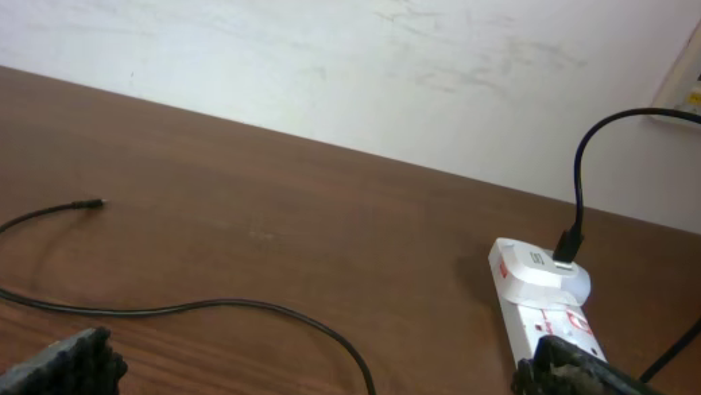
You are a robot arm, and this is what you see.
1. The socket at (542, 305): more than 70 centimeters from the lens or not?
no
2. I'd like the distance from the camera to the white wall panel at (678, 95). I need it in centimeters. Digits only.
54.9
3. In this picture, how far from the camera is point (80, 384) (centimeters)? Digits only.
7.9
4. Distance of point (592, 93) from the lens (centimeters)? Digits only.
57.1
